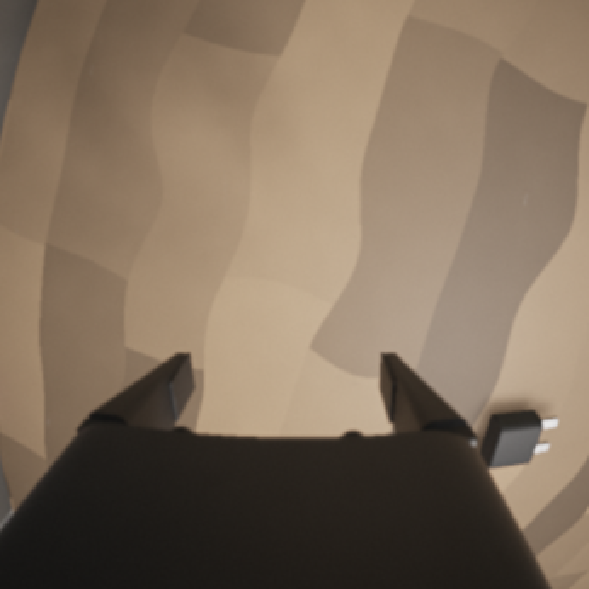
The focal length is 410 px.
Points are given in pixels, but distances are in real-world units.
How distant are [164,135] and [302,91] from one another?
7.9cm

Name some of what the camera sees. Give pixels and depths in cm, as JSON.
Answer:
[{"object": "charger", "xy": [514, 438], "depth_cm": 22.6}]

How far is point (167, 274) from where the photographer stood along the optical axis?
0.749ft

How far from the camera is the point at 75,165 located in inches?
8.32

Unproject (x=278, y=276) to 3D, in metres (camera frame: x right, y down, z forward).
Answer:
(-0.009, -0.010, 0.223)

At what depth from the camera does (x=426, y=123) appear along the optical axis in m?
0.190

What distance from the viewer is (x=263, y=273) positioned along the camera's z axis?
22.3cm

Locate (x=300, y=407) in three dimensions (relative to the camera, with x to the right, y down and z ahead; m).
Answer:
(0.003, 0.072, 0.250)

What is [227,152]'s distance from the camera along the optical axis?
0.666 ft

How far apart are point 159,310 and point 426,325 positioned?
0.158m

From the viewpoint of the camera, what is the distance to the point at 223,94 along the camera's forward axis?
193 mm

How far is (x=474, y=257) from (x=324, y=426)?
139mm

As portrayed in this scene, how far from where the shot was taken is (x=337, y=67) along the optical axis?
184mm

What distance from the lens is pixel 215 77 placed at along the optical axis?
7.48 inches
